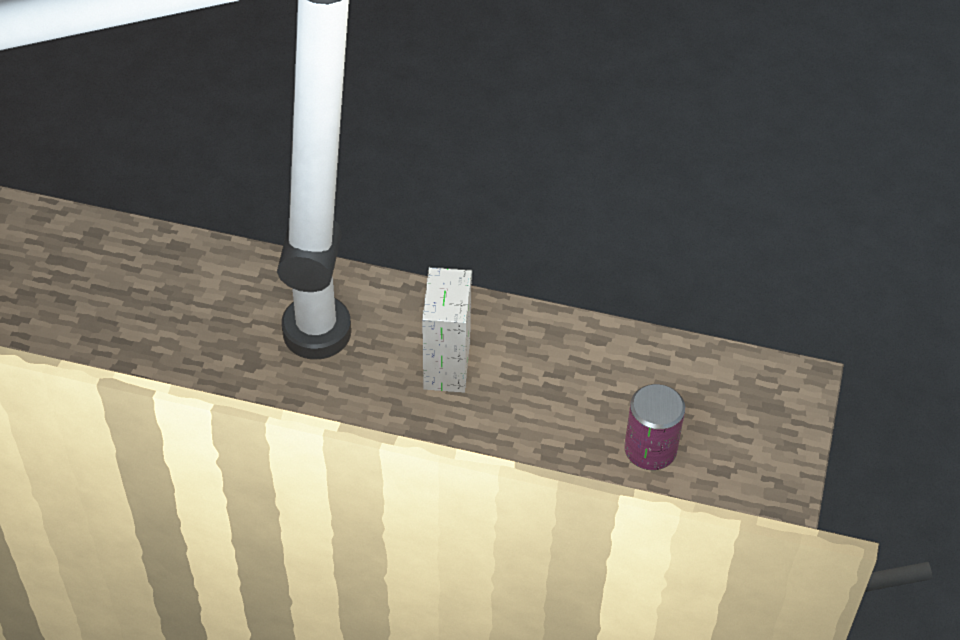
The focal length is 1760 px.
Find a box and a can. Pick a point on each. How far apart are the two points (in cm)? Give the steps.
Box: at (446, 329), depth ≈ 240.0 cm
Can: at (654, 426), depth ≈ 235.3 cm
Offset across the image ≈ 30.7 cm
Depth offset = 240.0 - 235.3 = 4.7 cm
Straight-line distance = √(offset across the image² + depth offset²) = √(30.7² + 4.7²) = 31.1 cm
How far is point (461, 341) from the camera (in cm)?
241.9
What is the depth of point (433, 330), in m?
2.404
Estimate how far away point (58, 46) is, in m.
3.817
